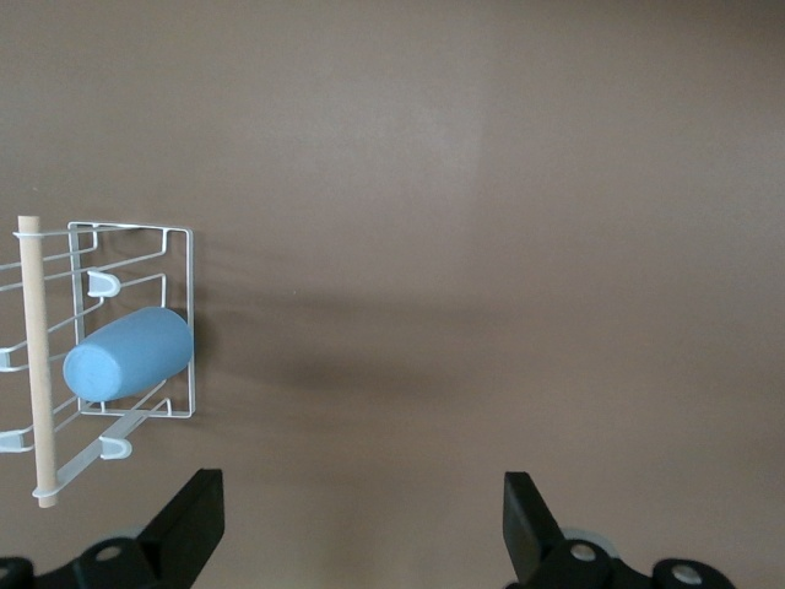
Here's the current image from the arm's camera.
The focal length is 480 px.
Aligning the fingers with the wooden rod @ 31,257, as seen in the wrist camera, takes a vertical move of 77 millimetres up.
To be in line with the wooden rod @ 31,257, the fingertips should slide 276 millimetres to the left.
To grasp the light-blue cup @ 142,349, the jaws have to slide left.
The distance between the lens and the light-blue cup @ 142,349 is 442 millimetres.
